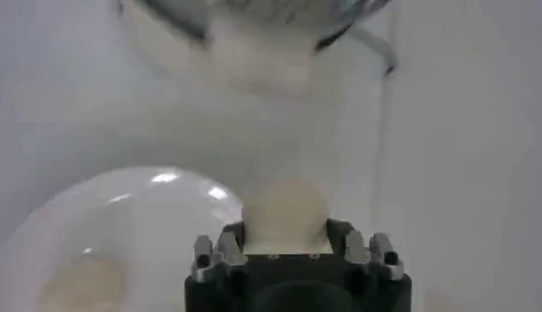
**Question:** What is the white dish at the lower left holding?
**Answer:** A pale beige, roundish item is in the white dish.

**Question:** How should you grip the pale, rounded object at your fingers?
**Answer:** Gently, in case it's soft.

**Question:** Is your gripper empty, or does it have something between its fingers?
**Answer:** There seems to be a pale, rounded object between the fingers.

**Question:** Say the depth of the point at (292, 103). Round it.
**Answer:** It's 38 cm away.

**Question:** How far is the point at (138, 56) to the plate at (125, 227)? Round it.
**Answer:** 19 cm or so.

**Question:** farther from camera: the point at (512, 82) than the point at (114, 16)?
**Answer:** yes

